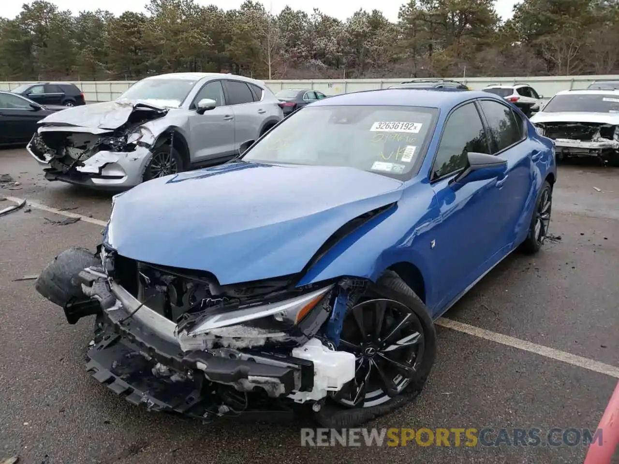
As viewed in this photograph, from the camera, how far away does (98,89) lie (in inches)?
1506

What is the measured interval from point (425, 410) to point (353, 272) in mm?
991

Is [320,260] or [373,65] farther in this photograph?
[373,65]

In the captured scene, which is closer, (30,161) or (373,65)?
(30,161)

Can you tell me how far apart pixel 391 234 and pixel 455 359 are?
114cm

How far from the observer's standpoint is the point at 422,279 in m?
2.78

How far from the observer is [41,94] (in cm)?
1977

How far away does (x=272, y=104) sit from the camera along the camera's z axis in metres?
9.60

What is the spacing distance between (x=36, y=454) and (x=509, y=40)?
43973 mm

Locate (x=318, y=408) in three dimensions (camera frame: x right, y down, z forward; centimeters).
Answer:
(4, 81, 221)

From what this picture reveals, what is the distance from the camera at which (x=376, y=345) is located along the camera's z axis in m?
2.45

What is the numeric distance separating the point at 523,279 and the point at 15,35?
70.3 meters

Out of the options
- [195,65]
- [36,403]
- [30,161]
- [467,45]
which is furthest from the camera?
[195,65]

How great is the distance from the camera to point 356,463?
7.41ft

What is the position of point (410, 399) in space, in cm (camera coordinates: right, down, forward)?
(55, 92, 263)

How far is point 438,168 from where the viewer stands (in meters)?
3.12

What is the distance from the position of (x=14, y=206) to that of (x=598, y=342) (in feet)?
23.3

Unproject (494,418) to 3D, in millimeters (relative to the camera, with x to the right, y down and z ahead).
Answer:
(987, 995, 2564)

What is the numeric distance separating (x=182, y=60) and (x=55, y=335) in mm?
50943

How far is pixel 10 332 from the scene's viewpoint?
3.36 meters

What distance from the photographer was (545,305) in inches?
154

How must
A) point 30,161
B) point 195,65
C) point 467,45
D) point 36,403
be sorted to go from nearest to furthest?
point 36,403
point 30,161
point 467,45
point 195,65

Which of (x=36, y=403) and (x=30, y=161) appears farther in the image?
(x=30, y=161)
